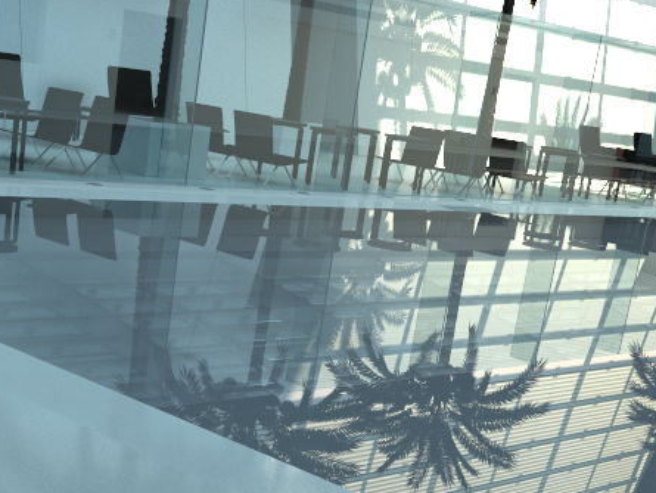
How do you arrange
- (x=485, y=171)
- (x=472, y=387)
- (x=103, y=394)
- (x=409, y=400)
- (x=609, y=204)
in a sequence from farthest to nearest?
(x=609, y=204) > (x=485, y=171) > (x=472, y=387) > (x=409, y=400) > (x=103, y=394)

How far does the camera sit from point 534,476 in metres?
5.49

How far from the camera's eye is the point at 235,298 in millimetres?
8697

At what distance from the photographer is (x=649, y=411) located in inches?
281

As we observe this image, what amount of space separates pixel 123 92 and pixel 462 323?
6749 millimetres

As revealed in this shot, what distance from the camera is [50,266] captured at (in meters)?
8.90

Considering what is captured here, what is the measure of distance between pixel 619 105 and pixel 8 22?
12184mm

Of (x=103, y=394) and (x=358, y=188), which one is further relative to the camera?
(x=358, y=188)

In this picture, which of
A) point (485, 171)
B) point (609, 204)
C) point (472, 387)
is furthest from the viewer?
point (609, 204)

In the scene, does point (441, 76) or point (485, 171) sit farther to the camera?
point (485, 171)

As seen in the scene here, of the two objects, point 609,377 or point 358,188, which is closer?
point 609,377

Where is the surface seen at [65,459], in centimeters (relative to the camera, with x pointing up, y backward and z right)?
(-77, -460, -96)

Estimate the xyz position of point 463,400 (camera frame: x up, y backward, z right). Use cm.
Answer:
(-80, -670, 71)

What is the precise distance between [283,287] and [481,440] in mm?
3721

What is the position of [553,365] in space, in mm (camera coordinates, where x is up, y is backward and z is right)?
(-739, -8027, 1390)

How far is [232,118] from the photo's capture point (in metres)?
15.8

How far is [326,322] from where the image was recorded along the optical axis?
833cm

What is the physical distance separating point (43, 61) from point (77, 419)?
908 centimetres

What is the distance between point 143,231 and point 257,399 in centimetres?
552

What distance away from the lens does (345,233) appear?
13.4 meters

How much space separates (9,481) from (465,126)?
15579 millimetres

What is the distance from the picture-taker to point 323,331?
8014 millimetres

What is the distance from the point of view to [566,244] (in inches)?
612
